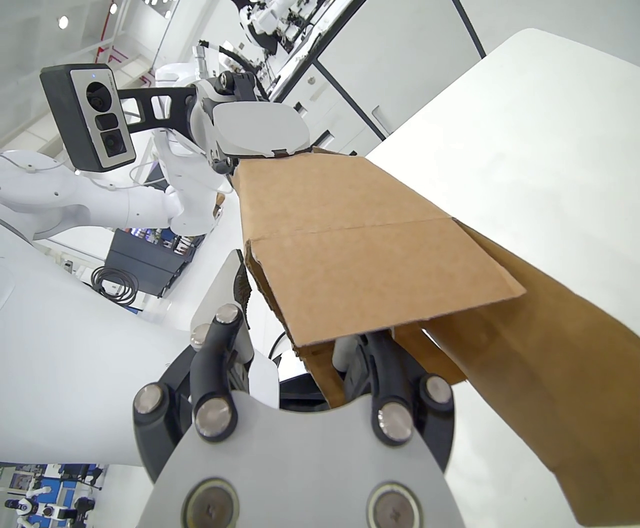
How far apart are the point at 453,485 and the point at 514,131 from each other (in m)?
0.47

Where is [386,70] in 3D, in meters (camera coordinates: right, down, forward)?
(0.231, -0.543, 0.671)

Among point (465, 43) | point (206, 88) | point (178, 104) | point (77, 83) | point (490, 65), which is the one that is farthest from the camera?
point (465, 43)

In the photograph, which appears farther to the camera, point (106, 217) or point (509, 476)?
point (106, 217)

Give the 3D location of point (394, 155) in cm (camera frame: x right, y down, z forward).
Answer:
(19.7, -22.8, 53.4)

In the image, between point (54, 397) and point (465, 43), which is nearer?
point (54, 397)

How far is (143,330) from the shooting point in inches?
14.56

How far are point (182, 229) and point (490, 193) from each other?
0.55 m

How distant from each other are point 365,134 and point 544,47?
0.53 meters

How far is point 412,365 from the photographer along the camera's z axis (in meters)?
0.08

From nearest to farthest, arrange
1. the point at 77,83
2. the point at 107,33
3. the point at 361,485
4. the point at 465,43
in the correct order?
the point at 361,485 < the point at 77,83 < the point at 465,43 < the point at 107,33

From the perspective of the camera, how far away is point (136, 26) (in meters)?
4.69

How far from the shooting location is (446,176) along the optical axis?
0.41 m

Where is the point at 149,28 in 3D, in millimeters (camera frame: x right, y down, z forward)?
(-3362, -4888, 4752)

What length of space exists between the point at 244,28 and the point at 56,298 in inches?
81.51

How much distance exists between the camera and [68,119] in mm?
148

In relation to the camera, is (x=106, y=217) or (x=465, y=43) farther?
(x=465, y=43)

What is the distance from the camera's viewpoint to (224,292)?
95mm

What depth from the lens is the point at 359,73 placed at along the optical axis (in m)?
0.68

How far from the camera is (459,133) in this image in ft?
1.37

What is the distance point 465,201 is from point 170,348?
0.52 meters

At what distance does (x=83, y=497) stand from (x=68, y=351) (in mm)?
5521

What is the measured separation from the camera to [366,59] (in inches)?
25.62
